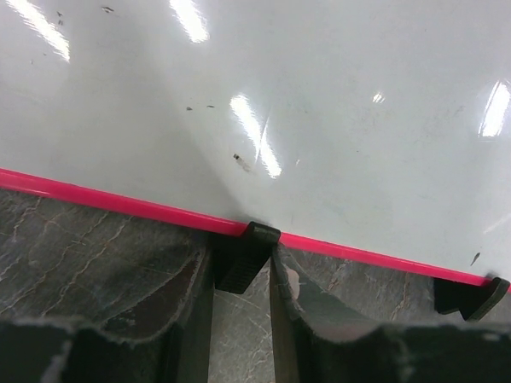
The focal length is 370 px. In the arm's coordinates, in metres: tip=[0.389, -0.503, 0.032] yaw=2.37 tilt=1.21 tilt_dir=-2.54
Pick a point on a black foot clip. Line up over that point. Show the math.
Black foot clip: at (467, 298)
Where the gripper would land: (241, 251)
Offset right in the picture ≈ 0.150 m
Offset up in the picture ≈ -0.018 m
Picture right, in the arm's axes = (cos(yaw), sin(yaw)) = (cos(2.37), sin(2.37)) = (-0.717, 0.697)
Picture up, in the arm's axes = (-sin(yaw), cos(yaw)) = (-0.697, -0.717)
Move = offset right × picture right + offset up × picture up = 0.150 × (-0.717, 0.697) + (-0.018) × (-0.697, -0.717) = (-0.095, 0.117) m
Goal = tip + move = (0.389, -0.503) + (-0.095, 0.117) = (0.294, -0.386) m
Length of the move = √((-0.095)² + 0.117²) = 0.151 m
Already lined up (within 0.02 m)? 0.151 ≥ 0.02, so no
